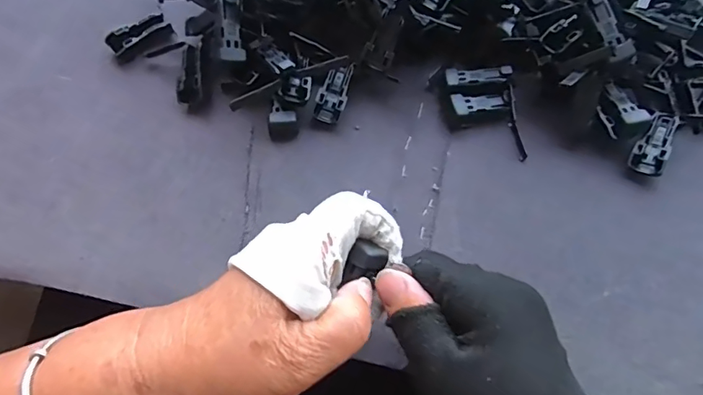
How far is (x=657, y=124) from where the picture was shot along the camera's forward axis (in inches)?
13.22

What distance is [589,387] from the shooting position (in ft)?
0.899

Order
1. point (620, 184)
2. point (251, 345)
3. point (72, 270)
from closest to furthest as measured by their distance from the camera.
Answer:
point (251, 345) → point (72, 270) → point (620, 184)

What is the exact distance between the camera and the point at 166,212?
1.030 feet

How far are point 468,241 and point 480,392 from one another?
126 millimetres

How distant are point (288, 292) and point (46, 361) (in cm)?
11.4

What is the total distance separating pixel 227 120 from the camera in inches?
13.57

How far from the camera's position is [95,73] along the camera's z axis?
359 millimetres

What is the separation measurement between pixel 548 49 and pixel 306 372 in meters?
0.259

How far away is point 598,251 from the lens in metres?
0.310

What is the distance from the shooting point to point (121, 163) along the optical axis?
0.326 meters

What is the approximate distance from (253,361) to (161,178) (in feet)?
0.576

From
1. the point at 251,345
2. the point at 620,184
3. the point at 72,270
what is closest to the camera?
the point at 251,345

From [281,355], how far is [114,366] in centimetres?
7.1

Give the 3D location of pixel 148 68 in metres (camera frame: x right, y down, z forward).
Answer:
(-0.154, -0.098, 0.363)

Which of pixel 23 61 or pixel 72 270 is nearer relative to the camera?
pixel 72 270

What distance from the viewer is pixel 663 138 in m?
0.331

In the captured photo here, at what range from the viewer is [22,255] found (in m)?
0.302

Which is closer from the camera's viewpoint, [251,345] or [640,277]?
[251,345]

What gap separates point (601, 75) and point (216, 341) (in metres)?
0.282

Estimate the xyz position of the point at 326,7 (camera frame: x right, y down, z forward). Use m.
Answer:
(-0.019, -0.141, 0.356)

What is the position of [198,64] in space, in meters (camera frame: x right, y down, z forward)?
(-0.108, -0.094, 0.338)

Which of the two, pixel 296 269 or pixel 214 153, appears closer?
pixel 296 269
